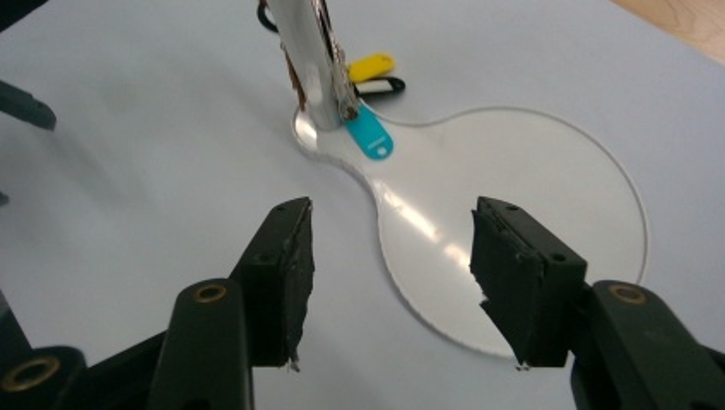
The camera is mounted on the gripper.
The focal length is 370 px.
I'm about to grab the teal tag at (373, 140). How wide is it?
(a) 3.4 cm
(b) 5.2 cm
(c) 2.3 cm
(d) 7.8 cm
c
How far from the yellow tag at (366, 69) is the teal tag at (373, 140)?
(a) 1.8 cm
(b) 3.4 cm
(c) 1.0 cm
(d) 6.3 cm
d
What is the depth value of the yellow tag at (366, 69)?
(a) 61.7 cm
(b) 29.0 cm
(c) 13.6 cm
b
